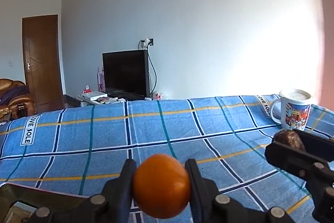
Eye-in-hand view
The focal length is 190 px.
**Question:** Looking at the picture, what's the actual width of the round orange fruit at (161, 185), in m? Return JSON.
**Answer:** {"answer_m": 0.031}

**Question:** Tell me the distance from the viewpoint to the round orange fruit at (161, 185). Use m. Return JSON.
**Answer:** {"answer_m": 0.089}

